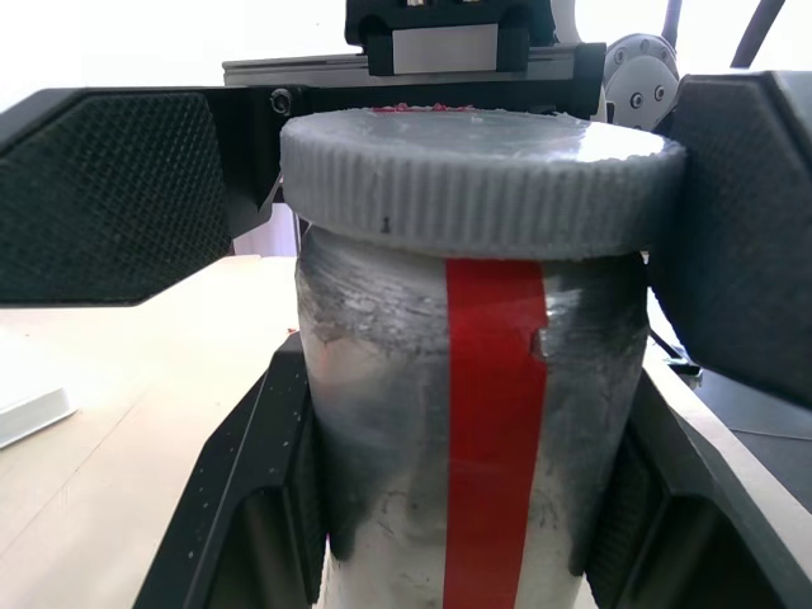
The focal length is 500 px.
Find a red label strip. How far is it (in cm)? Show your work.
Pixel: (494, 418)
Endpoints: (450, 434), (540, 435)
Size in the image = sqrt((540 - 450)^2 + (435 - 434)^2) = 90 px
Actual size: about 1.0 cm
Distance = focal length * actual size / size in the image = 500 * 1.0 / 90 = 5.6 cm
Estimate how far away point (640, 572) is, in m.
0.06
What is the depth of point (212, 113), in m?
0.07
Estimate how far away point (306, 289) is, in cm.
6.1
